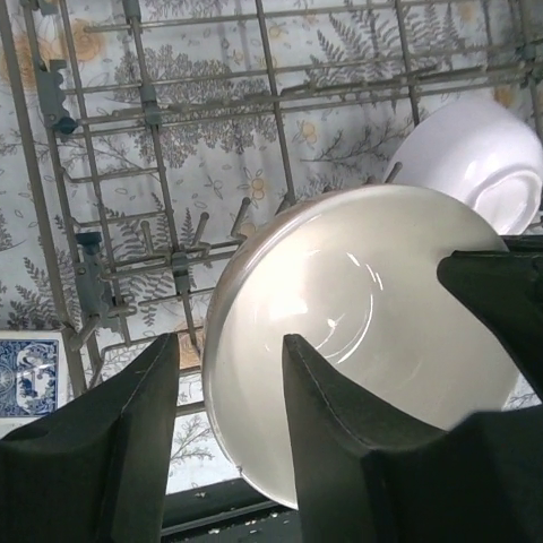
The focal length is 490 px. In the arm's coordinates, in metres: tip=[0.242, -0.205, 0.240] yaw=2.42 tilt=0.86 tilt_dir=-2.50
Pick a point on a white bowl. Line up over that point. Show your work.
White bowl: pixel (470, 155)
Going straight down, the gripper lands at: (226, 332)
Error right in the image: about 0.161 m
Error up in the image: about 0.085 m
Image right, in the arm's axes = (cos(yaw), sin(yaw)) = (cos(2.42), sin(2.42)) = (-0.751, 0.661)
Image up, in the arm's axes = (-sin(yaw), cos(yaw)) = (-0.661, -0.751)
Move = error right * image right + error up * image up = 0.161 * (-0.751, 0.661) + 0.085 * (-0.661, -0.751) = (-0.177, 0.043) m
Target = tip + move = (0.242, -0.205) + (-0.177, 0.043) = (0.065, -0.162) m
Distance to move = sqrt((-0.177)^2 + 0.043^2) = 0.182 m
Lined up already (within 0.02 m)? 0.182 >= 0.02, so no
